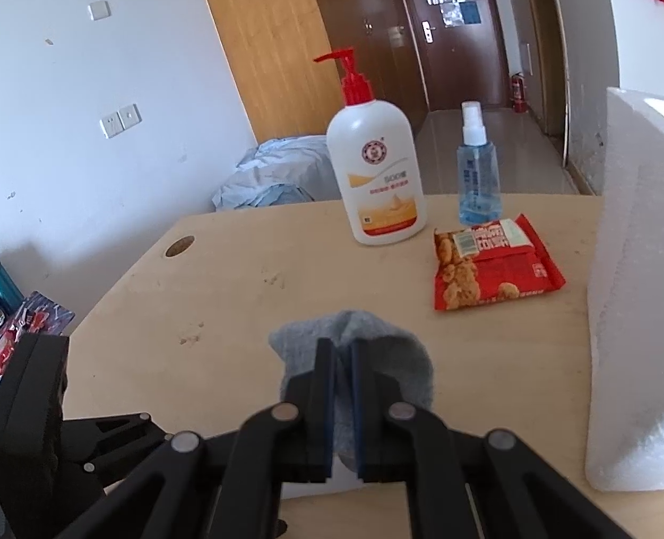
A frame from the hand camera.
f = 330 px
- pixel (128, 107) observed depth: 0.985 m
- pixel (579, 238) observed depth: 0.254 m
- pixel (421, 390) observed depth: 0.129 m
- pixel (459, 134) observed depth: 2.620 m
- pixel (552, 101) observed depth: 1.924 m
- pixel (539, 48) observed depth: 1.754 m
